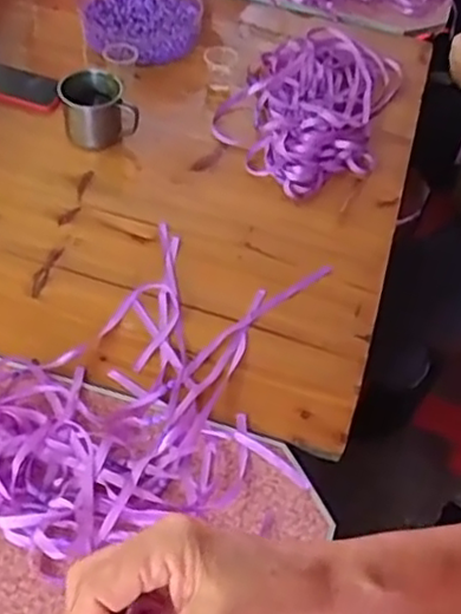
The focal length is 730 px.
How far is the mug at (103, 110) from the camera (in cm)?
102.2
